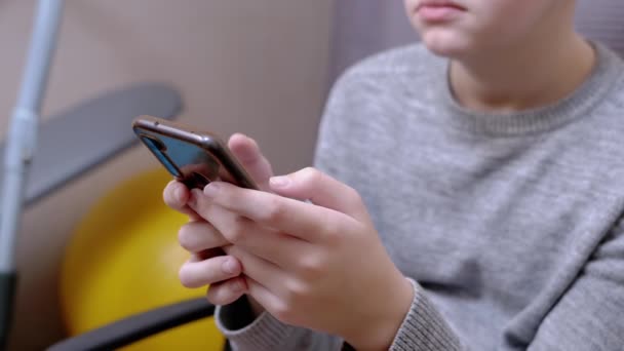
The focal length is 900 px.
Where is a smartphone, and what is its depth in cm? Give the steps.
Location: (191, 153)
Opposite edges: (132, 123), (257, 187)
Span in the image = √((257 - 132)² + (187 - 123)²) = 140 px
Actual span ≈ 8.5 cm
Depth = focal length · actual span / span in the image = 900 · 8.5 / 140 = 54.6 cm
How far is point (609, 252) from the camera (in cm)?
71.8
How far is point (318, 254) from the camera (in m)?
0.570
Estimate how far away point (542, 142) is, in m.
0.777
